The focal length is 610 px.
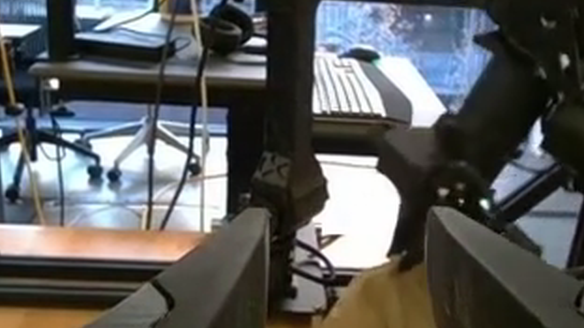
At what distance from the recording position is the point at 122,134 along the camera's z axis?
3.059 m

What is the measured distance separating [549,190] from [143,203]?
84.68 inches

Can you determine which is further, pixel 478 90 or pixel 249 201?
pixel 249 201

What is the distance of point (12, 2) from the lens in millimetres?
3371

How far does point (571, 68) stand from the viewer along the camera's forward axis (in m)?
0.435

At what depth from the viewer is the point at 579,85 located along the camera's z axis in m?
0.437

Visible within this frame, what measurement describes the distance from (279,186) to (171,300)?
552 mm

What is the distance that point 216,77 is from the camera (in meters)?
1.061

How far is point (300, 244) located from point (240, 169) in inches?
14.81

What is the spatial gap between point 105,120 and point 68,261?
2635mm

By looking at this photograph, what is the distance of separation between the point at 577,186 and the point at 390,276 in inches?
6.36

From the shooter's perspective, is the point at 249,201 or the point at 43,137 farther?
the point at 43,137

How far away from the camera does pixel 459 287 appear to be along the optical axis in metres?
0.090

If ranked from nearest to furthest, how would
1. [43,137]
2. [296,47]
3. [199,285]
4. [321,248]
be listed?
1. [199,285]
2. [296,47]
3. [321,248]
4. [43,137]

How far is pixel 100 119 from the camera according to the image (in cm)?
325.8

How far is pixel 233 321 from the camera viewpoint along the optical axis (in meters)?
0.071

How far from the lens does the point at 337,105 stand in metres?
1.154

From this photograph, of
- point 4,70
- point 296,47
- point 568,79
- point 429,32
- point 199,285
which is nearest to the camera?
point 199,285

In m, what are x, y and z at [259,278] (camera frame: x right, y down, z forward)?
(-0.005, 0.016, 0.087)

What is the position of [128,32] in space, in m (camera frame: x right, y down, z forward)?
(-0.323, -0.259, 1.185)

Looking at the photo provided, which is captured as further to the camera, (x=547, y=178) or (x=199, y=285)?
(x=547, y=178)

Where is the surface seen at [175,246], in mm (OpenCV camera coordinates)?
(-151, 105, 791)

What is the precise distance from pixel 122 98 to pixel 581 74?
2.683ft
